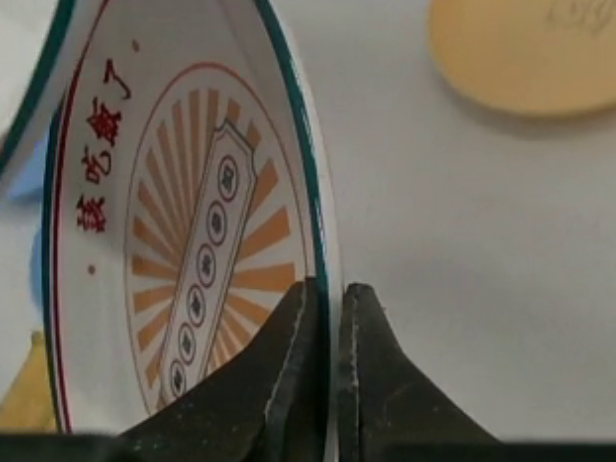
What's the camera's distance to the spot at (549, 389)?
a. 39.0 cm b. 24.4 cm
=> a
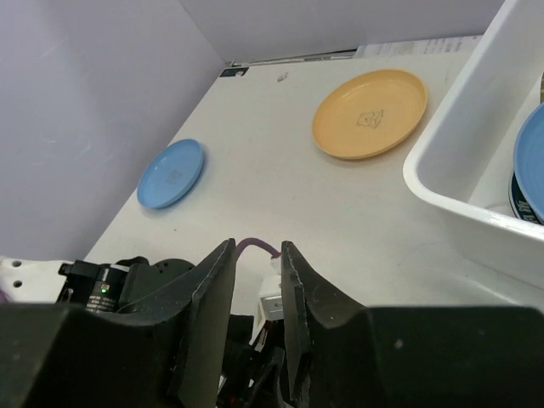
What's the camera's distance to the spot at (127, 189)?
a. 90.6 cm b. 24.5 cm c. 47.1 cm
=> a
